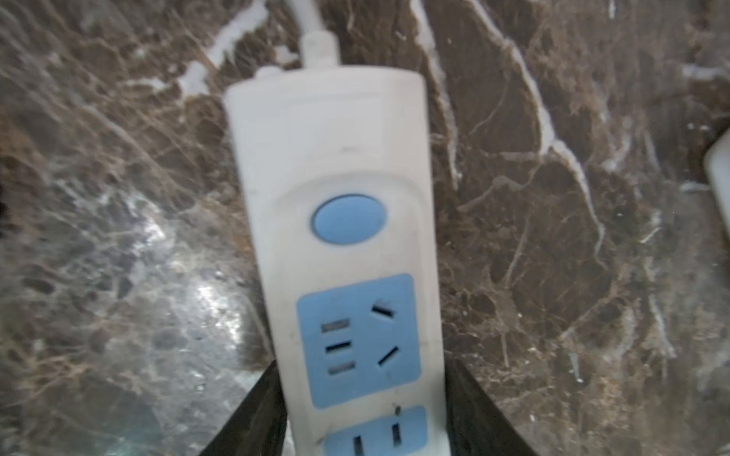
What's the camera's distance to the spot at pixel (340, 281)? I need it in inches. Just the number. 2.6
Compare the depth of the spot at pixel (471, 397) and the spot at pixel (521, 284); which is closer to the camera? spot at pixel (471, 397)
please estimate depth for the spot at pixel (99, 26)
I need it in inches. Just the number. 2.9
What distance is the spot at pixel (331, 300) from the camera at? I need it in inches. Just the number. 2.6
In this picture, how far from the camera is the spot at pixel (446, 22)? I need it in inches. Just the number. 3.7
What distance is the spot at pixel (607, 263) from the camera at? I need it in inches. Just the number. 5.2
